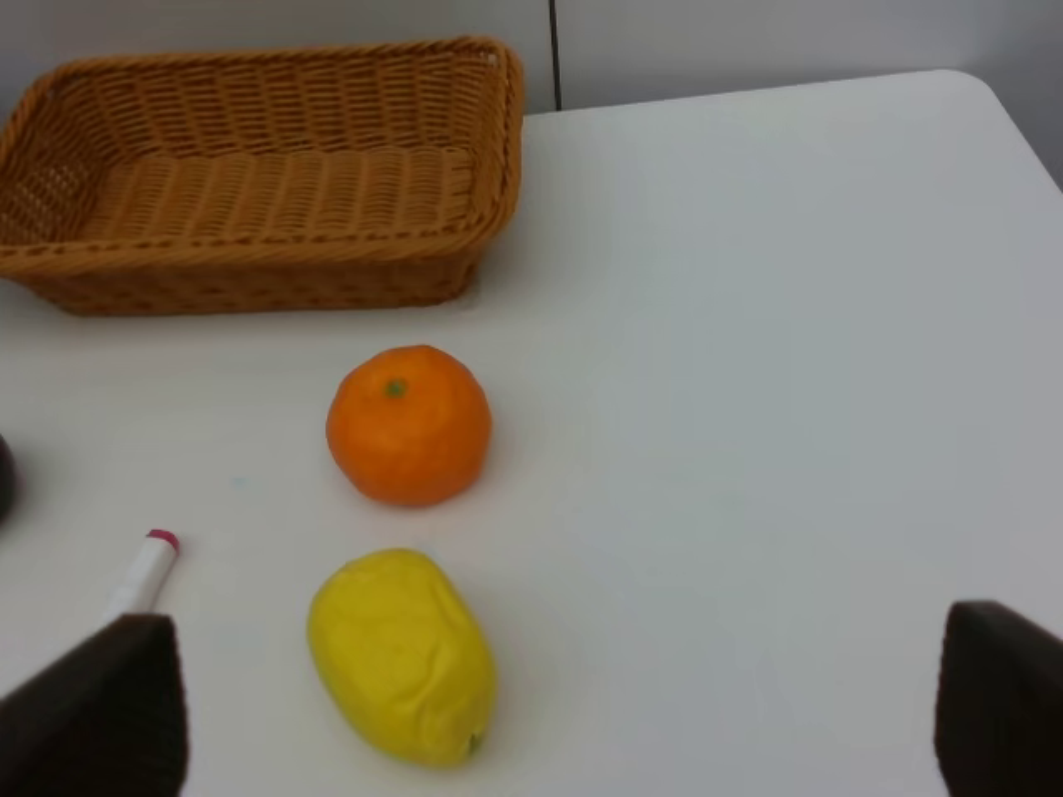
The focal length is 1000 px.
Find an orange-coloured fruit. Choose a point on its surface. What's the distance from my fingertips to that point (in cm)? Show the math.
Where the fingertips would meet: at (566, 662), depth ~ 12.0 cm
Orange-coloured fruit: at (407, 430), depth ~ 41.5 cm
Ahead = object depth - fingertip depth = 41.5 - 12.0 = 29.5 cm
Right of the fingertips ~ -5.4 cm
Down from the fingertips ~ -2.0 cm
Straight-line distance = sqrt(ahead**2 + right**2 + down**2) = sqrt(29.5**2 + (-5.4)**2 + (-2.0)**2) = 30.1 cm
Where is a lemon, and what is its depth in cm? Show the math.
Location: (401, 651)
Edge pixels: (343, 568), (468, 755)
Size in pixels = sqrt((468 - 343)**2 + (755 - 568)**2) = 225 px
Actual size ~ 8.1 cm
Depth = focal length * actual size / size in pixels = 1000 * 8.1 / 225 = 36.0 cm
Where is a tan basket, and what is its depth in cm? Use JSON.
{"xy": [338, 175], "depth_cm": 63.0}
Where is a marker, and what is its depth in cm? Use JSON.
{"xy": [135, 596], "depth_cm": 42.2}
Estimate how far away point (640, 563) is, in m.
0.42
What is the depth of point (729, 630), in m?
0.40
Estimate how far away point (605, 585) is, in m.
0.42
